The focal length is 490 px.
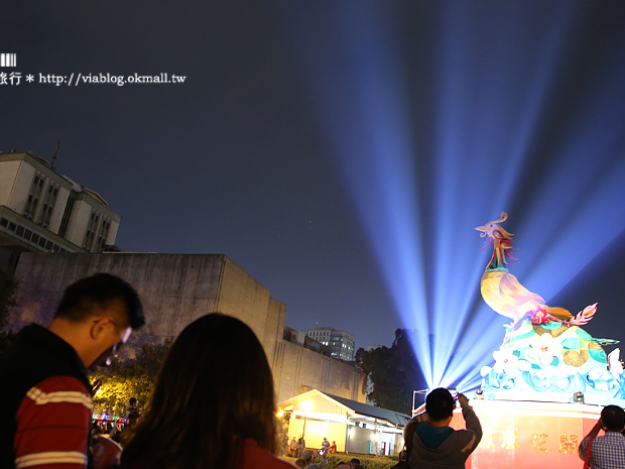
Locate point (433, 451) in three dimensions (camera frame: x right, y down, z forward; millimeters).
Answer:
(1083, 1937, 4321)

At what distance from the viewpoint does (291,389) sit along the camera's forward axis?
42.9 meters

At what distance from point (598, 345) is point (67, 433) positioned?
875 inches

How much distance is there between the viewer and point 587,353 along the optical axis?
19583 mm

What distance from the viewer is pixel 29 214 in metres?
51.4

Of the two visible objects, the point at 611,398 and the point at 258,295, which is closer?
the point at 611,398

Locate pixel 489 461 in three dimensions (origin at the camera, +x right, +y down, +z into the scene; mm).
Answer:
(6862, 8814, 18812)

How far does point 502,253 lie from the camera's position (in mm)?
23714

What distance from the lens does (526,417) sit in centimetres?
1877

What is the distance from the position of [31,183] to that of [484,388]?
50.3 metres

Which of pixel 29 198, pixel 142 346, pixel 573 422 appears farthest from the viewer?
pixel 29 198

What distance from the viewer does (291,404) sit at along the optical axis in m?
29.8

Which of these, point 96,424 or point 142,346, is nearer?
point 96,424

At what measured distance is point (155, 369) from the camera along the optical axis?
1240 inches

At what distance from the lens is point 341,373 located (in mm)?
51703

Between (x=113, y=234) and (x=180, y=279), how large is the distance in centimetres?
3301

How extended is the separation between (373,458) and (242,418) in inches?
820

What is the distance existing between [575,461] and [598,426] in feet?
51.7

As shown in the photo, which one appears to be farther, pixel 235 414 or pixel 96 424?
pixel 96 424

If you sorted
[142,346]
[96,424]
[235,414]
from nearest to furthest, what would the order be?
[235,414] → [96,424] → [142,346]

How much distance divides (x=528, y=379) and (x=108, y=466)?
2112 cm

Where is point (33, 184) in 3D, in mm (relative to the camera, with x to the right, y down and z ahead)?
(-30214, -5429, 52487)

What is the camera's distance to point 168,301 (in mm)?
36090
